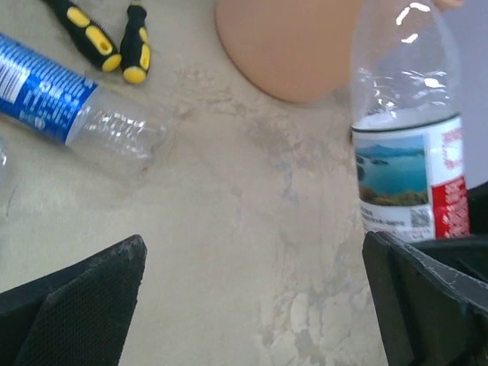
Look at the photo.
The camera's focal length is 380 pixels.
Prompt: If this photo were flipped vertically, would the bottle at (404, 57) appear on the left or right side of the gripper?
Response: right

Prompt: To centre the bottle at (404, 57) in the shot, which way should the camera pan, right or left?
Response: right

